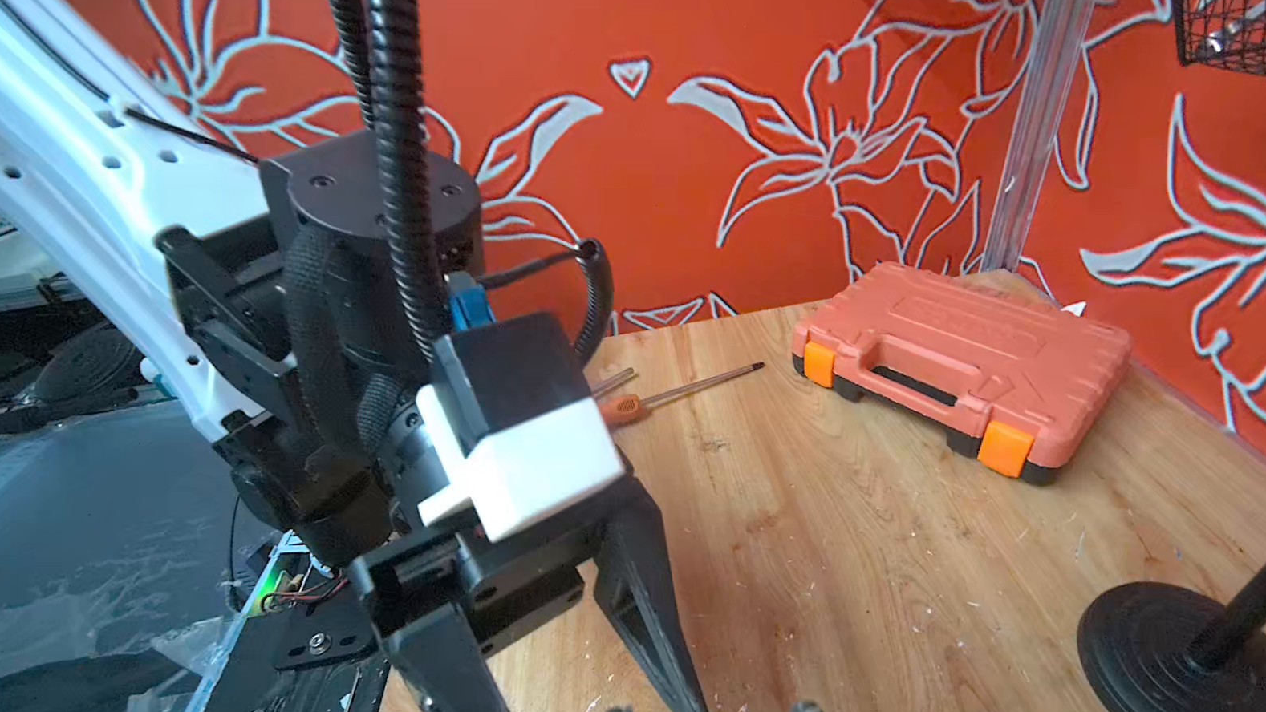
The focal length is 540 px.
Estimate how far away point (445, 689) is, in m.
0.16
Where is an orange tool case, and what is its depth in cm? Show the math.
Pixel: (1004, 367)
Endpoints: (811, 315), (1098, 414)
Size in pixels = sqrt((1098 - 811)**2 + (414 - 315)**2) = 304 px
Physical size ~ 26.8 cm
Depth = focal length * physical size / size in pixels = 540 * 26.8 / 304 = 47.6 cm
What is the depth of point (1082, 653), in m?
0.34
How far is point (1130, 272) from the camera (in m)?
0.59
